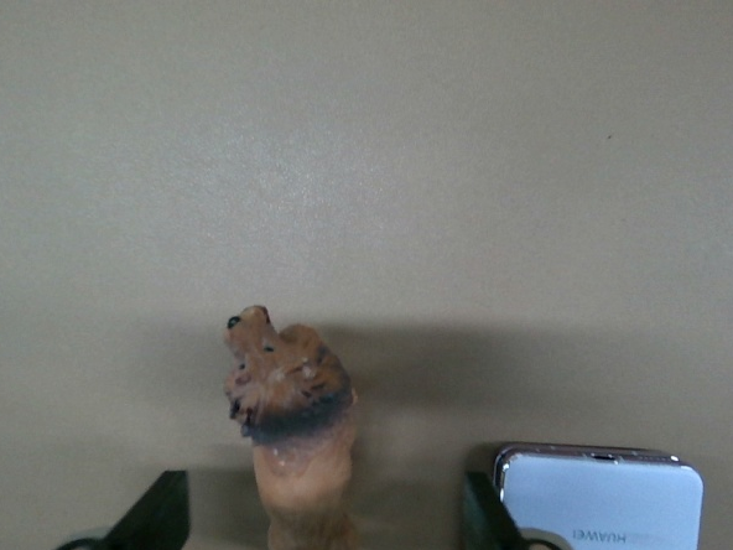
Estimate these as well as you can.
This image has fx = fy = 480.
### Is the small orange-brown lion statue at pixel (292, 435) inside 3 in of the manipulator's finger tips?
yes

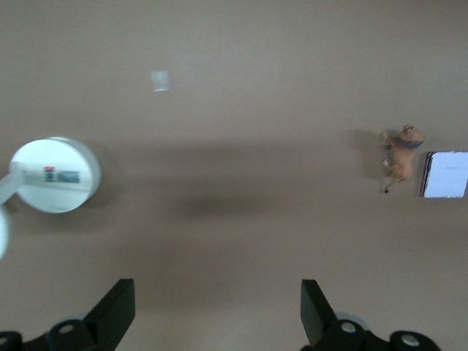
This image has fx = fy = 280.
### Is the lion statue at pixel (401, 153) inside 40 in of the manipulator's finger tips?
yes

